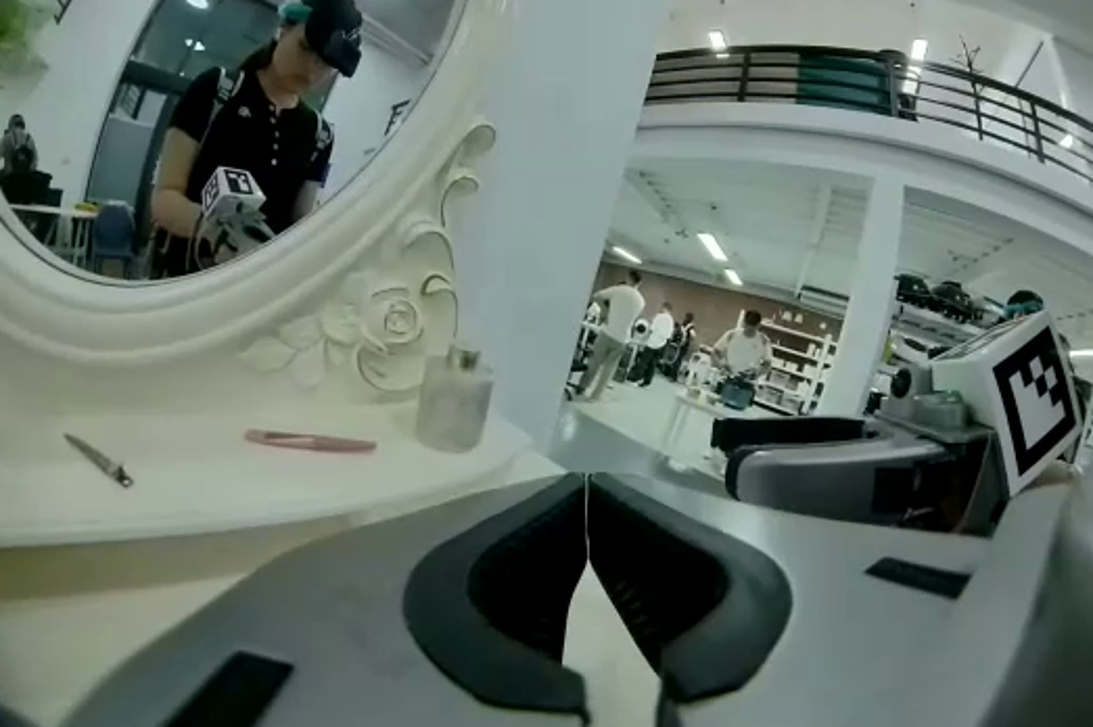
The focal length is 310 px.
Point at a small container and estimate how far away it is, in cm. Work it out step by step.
Pixel: (458, 383)
Endpoints: (420, 393), (488, 404)
Size in the image = sqrt((488 - 420)^2 + (404 - 393)^2) = 69 px
True size: about 6.3 cm
Depth = focal length * true size / size in the image = 310 * 6.3 / 69 = 28.3 cm
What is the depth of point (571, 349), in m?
0.668
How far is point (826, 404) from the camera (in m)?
1.679
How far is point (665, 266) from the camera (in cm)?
472.9
